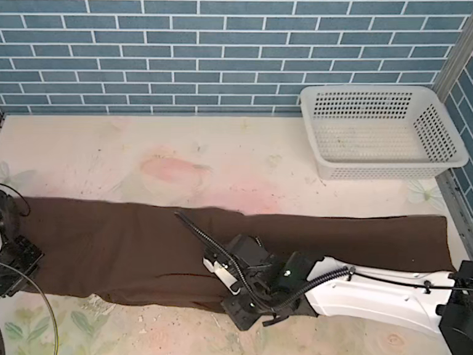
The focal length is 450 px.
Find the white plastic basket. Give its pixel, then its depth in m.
(377, 132), 1.202 m
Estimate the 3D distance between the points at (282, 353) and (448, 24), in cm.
82.8
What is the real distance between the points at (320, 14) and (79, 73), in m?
0.61
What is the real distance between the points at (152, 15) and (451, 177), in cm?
86.0
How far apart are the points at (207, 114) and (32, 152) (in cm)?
48.0
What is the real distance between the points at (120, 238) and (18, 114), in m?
0.51
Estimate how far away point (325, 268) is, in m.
0.61
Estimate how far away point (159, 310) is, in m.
0.90
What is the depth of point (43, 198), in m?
1.07
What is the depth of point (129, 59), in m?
1.13
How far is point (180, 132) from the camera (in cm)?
120.7
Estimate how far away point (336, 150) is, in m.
1.16
